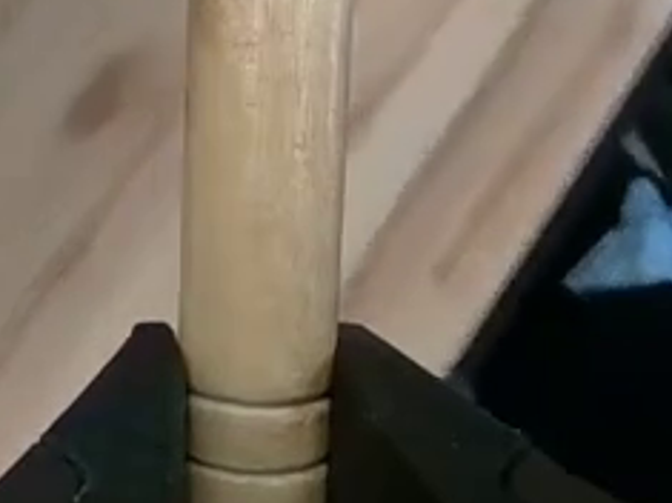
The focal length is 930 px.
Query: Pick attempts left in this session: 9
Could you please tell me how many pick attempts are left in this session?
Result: There are 9 pick attempts left in this session.
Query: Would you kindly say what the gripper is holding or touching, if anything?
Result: A pale, rounded wooden rod or handle with grooves around it is between the gripper's dark fingers.
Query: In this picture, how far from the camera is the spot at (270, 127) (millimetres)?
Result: 92 mm
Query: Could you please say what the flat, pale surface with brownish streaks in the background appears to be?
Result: A wooden surface, likely a tabletop
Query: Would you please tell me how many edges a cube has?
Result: Twelve edges
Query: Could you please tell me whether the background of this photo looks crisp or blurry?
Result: Somewhat blurry
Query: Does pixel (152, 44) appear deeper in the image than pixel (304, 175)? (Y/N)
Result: Y
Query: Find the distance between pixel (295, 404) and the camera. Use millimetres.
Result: 96 mm
